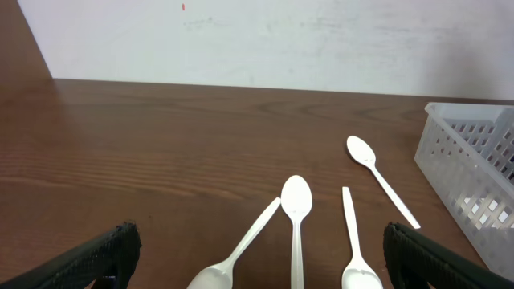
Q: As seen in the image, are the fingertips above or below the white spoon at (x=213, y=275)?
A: In the image, the fingertips are above the white spoon at (x=213, y=275).
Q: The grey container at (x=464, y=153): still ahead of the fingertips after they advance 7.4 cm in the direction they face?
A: Yes
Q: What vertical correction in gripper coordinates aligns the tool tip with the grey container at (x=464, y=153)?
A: Move the gripper 59 mm down.
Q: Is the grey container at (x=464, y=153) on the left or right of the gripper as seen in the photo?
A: Confirmed: right.
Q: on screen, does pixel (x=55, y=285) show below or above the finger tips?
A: In the image, pixel (x=55, y=285) is below the finger tips.
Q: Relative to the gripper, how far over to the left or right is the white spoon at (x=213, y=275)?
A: About 41 mm to the left, I think.
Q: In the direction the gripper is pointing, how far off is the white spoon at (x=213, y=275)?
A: About 89 mm.
